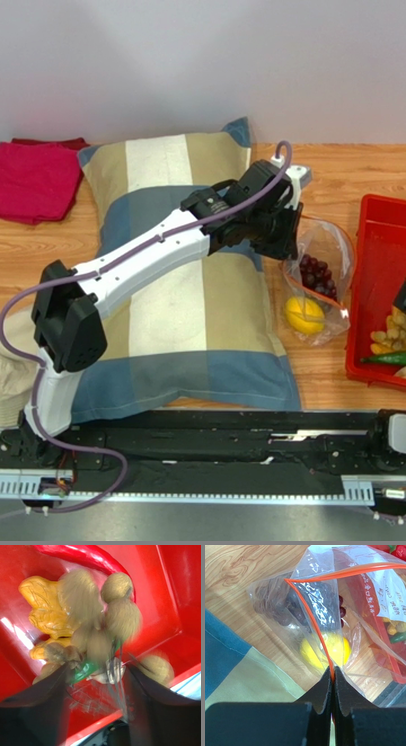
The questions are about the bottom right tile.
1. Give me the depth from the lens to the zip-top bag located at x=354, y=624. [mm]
It's about 347 millimeters away.
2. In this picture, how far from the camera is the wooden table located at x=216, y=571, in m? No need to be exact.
That's 0.29 meters.
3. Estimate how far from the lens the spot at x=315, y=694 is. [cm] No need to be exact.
9 centimeters or so.
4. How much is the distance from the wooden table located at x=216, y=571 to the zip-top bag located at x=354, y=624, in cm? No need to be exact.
Roughly 24 centimeters in a straight line.
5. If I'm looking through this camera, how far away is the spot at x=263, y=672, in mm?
Maybe 246 millimeters.
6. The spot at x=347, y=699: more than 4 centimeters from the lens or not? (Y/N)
Y
